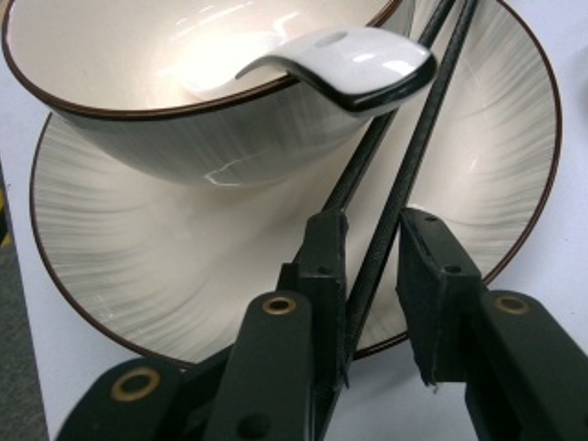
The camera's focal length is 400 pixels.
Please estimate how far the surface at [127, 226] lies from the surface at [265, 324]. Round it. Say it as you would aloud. Eleven centimetres.
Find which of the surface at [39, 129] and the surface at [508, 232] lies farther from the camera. The surface at [39, 129].
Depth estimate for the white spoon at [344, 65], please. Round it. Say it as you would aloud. Six centimetres.
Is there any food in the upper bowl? No, no food can be seen in the part of the bowl that is in view.
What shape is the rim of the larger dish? It is round.
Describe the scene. A pale bowl with a dark brown rim sits on a larger, similarly patterned dish on a light surface, with a white and black spoon resting over the bowl's edge. Two long dark sticks that look like chopsticks lie across the larger dish. The black jaws of a gripper reach in from the bottom, on either side of a stick.
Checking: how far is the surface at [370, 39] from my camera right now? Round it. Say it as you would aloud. Seven centimetres.
